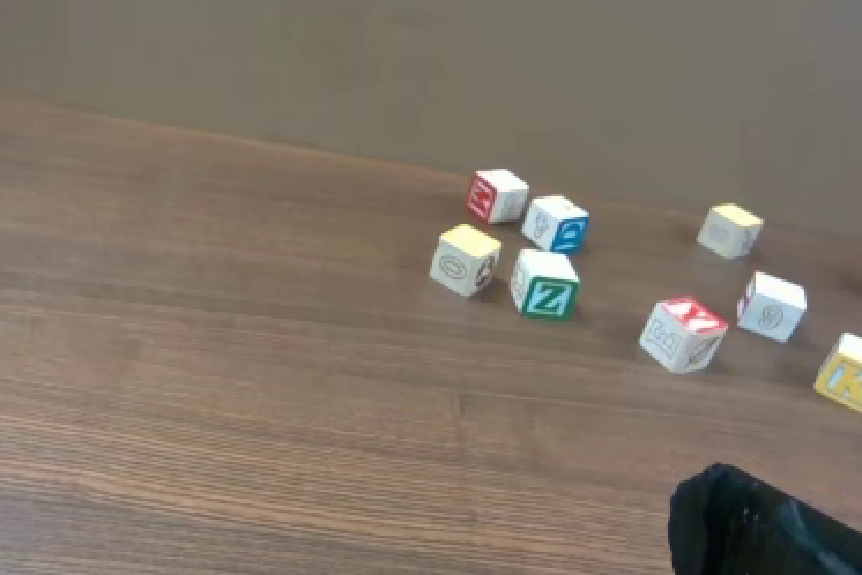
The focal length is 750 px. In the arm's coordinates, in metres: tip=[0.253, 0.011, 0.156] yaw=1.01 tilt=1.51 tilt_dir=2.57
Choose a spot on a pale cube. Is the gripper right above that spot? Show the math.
Pale cube: pixel (465, 257)
Spot straight below the gripper: below the picture
Offset right in the picture ≈ 0.106 m
Offset up in the picture ≈ 0.329 m
Picture right, in the arm's axes = (cos(yaw), sin(yaw)) = (cos(1.01), sin(1.01)) = (0.532, 0.847)
Picture up, in the arm's axes = (-sin(yaw), cos(yaw)) = (-0.847, 0.532)
Move = offset right × picture right + offset up × picture up = 0.106 × (0.532, 0.847) + 0.329 × (-0.847, 0.532) = (-0.222, 0.265) m
New position = tip + move = (0.253, 0.011) + (-0.222, 0.265) = (0.031, 0.276) m
Length of the move = √((-0.222)² + 0.265²) = 0.346 m
Lined up (within 0.02 m)? 0.346 ≥ 0.02, so no
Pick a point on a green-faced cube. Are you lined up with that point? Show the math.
Green-faced cube: pixel (544, 280)
Spot straight below the gripper: below the picture
Offset right in the picture ≈ 0.152 m
Offset up in the picture ≈ 0.311 m
Picture right, in the arm's axes = (cos(yaw), sin(yaw)) = (cos(1.01), sin(1.01)) = (0.532, 0.847)
Picture up, in the arm's axes = (-sin(yaw), cos(yaw)) = (-0.847, 0.532)
Move = offset right × picture right + offset up × picture up = 0.152 × (0.532, 0.847) + 0.311 × (-0.847, 0.532) = (-0.183, 0.294) m
New position = tip + move = (0.253, 0.011) + (-0.183, 0.294) = (0.070, 0.305) m
Length of the move = √((-0.183)² + 0.294²) = 0.346 m
Lined up (within 0.02 m)? 0.346 ≥ 0.02, so no
